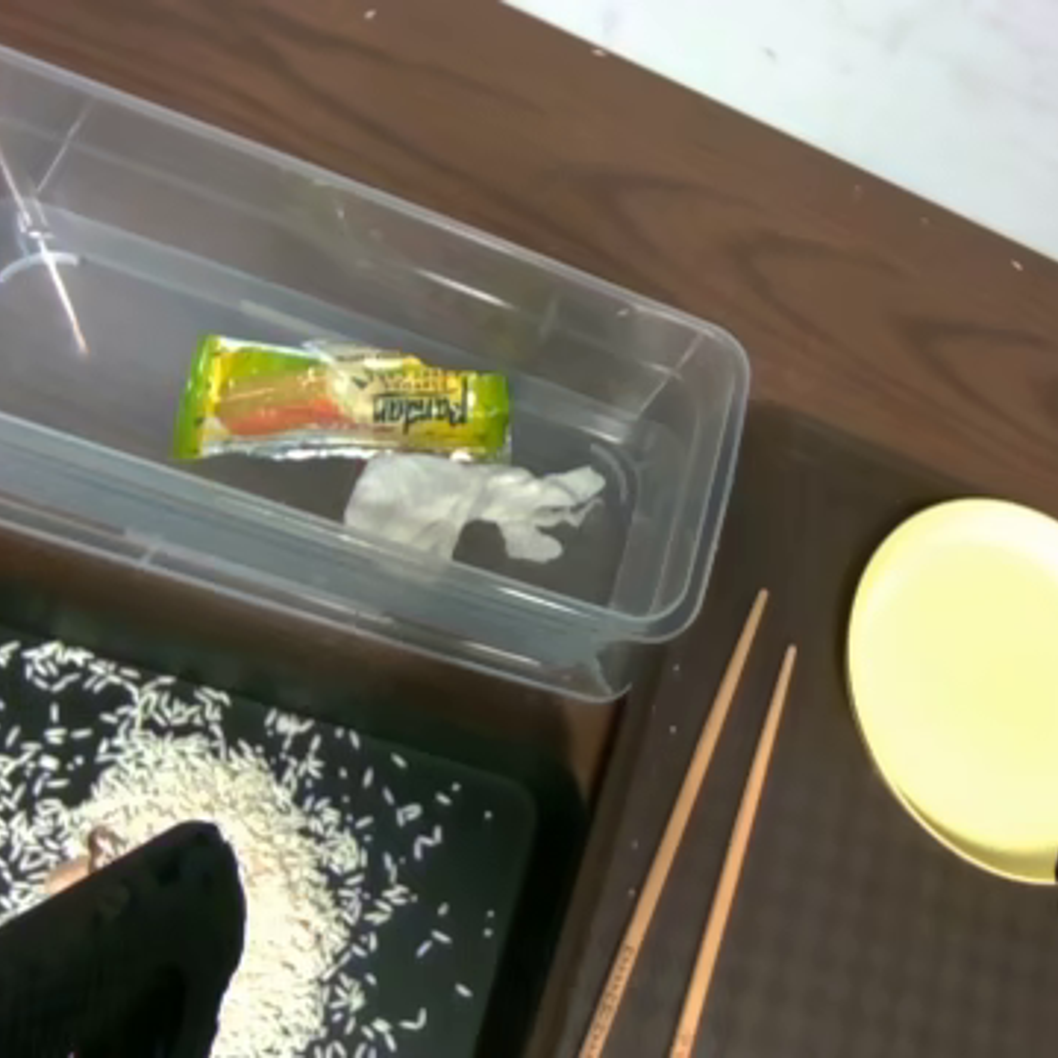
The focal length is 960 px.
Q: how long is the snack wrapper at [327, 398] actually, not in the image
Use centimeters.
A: 13.2 cm.
